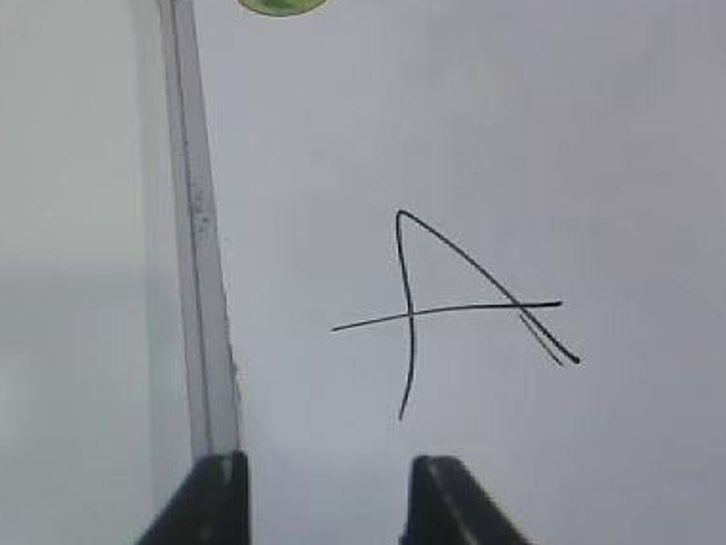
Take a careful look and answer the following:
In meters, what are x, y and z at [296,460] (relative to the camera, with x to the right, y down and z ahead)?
(-0.025, 0.070, 0.346)

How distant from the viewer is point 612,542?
32.6 centimetres

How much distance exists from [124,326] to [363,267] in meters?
0.104

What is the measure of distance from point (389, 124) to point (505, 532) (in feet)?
1.239

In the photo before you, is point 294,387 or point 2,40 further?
point 2,40

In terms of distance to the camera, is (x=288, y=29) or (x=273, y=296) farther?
(x=288, y=29)

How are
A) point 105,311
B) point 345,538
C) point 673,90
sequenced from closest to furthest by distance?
point 345,538 → point 105,311 → point 673,90

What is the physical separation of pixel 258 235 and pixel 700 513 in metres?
0.209

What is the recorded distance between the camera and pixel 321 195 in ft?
1.417

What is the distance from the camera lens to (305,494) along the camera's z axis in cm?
33.7

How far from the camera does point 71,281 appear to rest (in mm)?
402

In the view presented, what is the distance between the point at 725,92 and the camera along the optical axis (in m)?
0.473

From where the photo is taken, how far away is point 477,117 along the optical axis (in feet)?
1.524

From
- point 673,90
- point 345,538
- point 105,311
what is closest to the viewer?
point 345,538

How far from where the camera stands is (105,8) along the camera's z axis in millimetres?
528

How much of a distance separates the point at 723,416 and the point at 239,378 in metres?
0.183

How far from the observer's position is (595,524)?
13.00 inches

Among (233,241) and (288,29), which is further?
(288,29)

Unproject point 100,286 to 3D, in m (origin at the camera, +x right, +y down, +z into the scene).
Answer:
(-0.114, 0.006, 0.399)

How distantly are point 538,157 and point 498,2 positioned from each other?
124mm

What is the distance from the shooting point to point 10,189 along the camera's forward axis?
0.437 metres

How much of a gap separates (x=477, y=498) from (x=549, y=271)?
30.8cm

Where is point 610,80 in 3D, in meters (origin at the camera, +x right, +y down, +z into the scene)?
(0.124, -0.096, 0.480)
